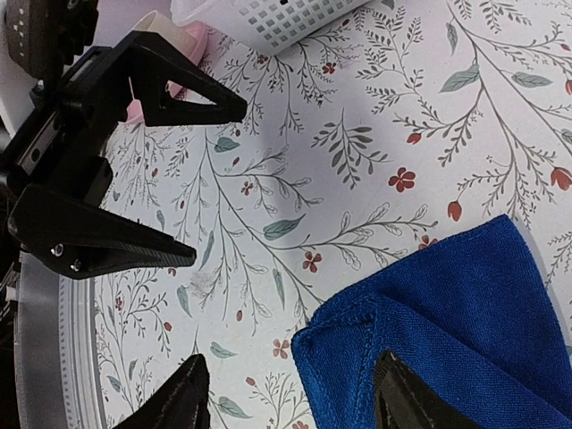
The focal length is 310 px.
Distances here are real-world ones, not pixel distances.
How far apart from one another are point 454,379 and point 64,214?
7.63 inches

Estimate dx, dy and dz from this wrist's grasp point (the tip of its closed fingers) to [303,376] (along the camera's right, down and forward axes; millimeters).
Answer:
(8, 47, 73)

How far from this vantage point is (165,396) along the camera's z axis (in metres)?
0.065

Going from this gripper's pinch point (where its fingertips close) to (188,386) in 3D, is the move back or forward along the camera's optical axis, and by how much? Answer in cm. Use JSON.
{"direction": "back", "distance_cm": 2.0}

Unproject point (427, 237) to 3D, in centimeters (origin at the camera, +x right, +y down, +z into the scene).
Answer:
(8.2, 1.5, 16.6)

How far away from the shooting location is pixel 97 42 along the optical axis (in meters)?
0.435

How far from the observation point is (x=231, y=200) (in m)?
0.254

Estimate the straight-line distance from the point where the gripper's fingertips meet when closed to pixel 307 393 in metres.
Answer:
0.090

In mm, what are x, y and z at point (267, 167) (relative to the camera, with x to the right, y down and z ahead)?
(-16, -36, 245)

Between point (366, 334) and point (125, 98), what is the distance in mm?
204

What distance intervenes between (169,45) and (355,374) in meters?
0.218

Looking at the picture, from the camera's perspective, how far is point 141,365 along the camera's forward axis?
0.252 meters

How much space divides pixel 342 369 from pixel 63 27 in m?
0.211

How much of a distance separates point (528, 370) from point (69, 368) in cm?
51.9

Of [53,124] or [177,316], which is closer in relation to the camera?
[53,124]

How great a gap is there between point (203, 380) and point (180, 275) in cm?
18.4

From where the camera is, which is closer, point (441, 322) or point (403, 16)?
point (441, 322)

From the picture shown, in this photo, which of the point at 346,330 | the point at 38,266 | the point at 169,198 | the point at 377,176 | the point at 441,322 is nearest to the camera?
the point at 441,322

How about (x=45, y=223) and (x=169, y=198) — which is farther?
(x=169, y=198)

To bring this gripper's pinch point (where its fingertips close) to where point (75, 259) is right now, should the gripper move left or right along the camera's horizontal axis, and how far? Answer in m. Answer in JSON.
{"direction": "left", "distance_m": 0.106}

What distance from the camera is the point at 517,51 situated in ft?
0.528

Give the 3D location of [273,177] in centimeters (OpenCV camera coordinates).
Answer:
(-1.2, -2.8, 23.9)

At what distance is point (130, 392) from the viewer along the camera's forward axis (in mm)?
251

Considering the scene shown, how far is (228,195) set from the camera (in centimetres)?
25.8

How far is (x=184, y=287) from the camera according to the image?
252 mm

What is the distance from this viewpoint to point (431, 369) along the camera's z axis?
0.434 feet

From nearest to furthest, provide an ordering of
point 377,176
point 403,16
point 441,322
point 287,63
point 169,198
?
point 441,322
point 377,176
point 403,16
point 287,63
point 169,198
